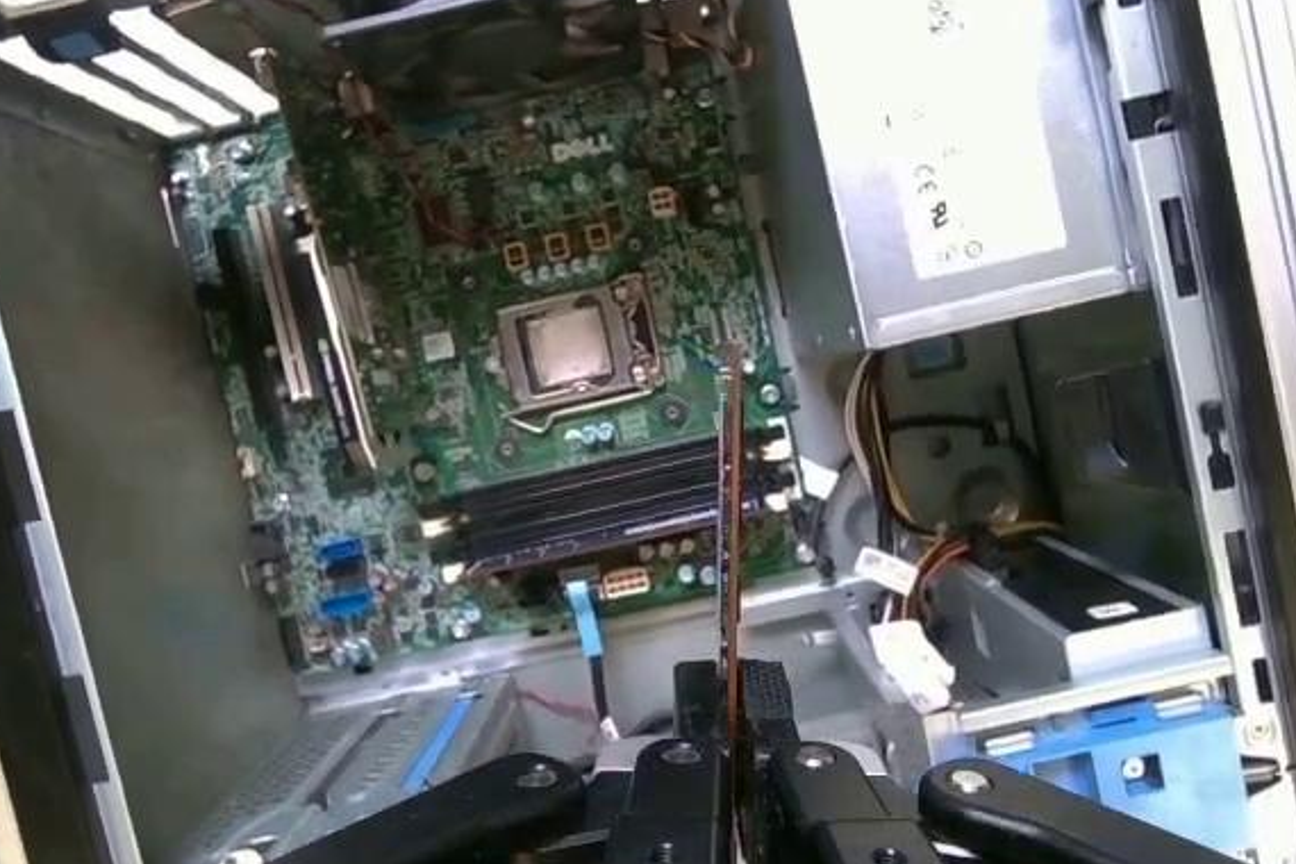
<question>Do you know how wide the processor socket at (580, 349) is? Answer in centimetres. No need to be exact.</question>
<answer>7 cm</answer>
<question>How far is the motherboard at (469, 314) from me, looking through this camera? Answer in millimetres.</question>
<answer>397 mm</answer>
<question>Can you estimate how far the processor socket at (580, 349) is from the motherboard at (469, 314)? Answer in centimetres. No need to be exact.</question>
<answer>5 cm</answer>
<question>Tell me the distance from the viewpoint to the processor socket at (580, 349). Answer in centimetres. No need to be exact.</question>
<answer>39 cm</answer>
